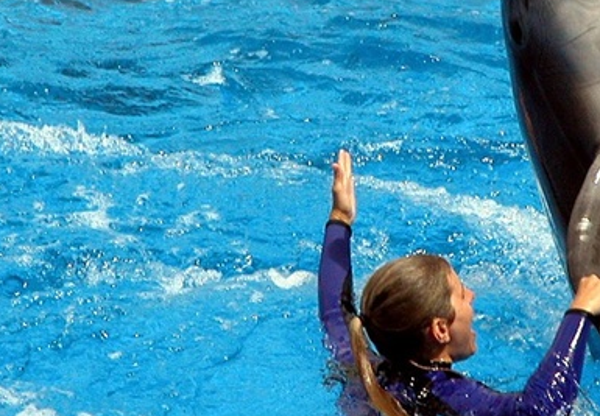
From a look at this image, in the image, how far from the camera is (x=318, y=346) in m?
12.2

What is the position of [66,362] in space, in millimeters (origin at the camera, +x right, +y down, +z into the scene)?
(-907, 599, 11950)

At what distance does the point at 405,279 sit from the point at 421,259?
159 mm

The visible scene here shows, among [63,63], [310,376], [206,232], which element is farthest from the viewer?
[63,63]

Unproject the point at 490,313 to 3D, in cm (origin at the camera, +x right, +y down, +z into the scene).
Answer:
(78, 43, 1256)

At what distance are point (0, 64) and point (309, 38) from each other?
1847 millimetres

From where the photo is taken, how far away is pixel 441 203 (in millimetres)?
14395

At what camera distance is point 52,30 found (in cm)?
1850

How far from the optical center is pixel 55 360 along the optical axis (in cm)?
1196

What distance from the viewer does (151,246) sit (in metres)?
13.7

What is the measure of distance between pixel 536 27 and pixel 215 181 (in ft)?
14.0

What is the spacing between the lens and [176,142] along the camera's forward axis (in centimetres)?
1580

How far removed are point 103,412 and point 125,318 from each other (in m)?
1.45

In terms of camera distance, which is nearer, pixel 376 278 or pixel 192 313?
pixel 376 278

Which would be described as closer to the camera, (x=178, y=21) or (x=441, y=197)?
(x=441, y=197)

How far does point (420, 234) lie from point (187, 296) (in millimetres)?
1479

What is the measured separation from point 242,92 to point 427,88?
3.35 ft

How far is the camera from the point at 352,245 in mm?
13770

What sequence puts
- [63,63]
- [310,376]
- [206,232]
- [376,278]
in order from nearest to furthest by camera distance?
[376,278] → [310,376] → [206,232] → [63,63]

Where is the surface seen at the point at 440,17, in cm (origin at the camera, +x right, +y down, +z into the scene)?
(85, -115, 1851)

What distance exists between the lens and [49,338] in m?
12.3

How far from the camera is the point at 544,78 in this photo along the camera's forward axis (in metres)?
10.8

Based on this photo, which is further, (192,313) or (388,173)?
(388,173)
